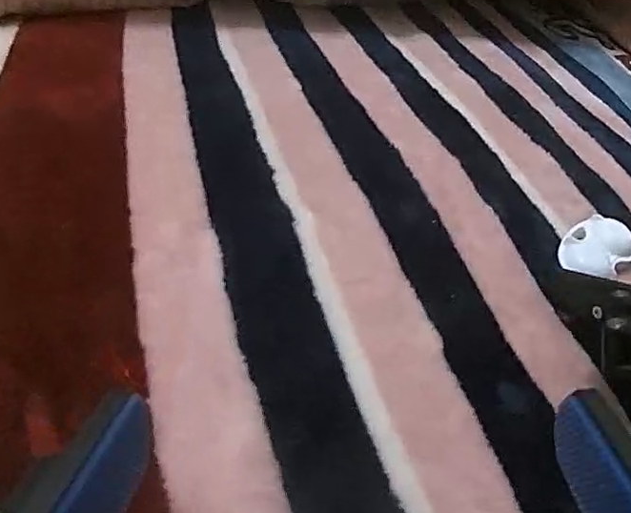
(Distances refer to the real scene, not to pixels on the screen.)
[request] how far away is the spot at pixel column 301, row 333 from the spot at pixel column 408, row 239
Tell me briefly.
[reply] roughly 7.5 cm
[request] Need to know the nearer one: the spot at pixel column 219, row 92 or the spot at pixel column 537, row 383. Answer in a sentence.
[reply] I'd say the spot at pixel column 537, row 383.
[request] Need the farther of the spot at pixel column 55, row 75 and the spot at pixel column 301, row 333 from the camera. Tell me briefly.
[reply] Farther: the spot at pixel column 55, row 75
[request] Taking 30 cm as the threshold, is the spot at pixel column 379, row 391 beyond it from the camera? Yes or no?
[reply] No
